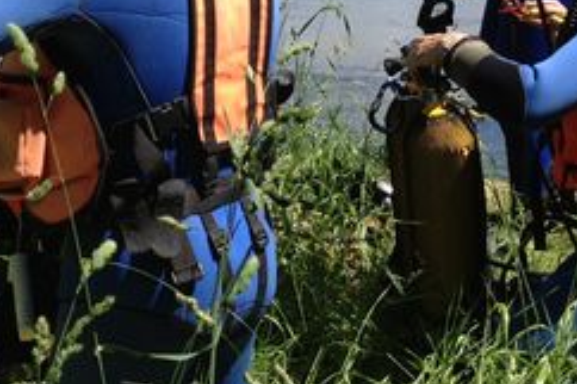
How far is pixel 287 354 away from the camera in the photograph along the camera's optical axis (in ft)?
13.5

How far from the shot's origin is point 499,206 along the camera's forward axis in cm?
479

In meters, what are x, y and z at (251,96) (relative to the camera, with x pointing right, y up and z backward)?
(-0.07, 0.17, -2.78)

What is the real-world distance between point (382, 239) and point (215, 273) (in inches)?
84.6

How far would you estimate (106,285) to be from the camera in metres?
2.70

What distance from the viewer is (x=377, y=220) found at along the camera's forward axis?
4870 millimetres

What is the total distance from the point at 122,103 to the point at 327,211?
235 centimetres

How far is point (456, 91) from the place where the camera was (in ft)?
14.8

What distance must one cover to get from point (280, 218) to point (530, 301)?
115 centimetres

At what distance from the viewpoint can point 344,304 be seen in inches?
174

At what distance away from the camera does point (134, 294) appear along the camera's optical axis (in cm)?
269

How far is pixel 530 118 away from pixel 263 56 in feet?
2.96

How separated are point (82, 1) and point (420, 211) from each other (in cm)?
183

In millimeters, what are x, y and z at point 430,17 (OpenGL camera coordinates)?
(419, 513, -4637)

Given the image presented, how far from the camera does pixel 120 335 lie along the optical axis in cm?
271

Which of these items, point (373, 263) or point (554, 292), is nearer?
point (554, 292)

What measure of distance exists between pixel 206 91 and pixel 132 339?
44cm

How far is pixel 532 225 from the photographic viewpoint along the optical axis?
4.08 metres

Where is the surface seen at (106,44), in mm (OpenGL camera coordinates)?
(-304, 247, -2623)
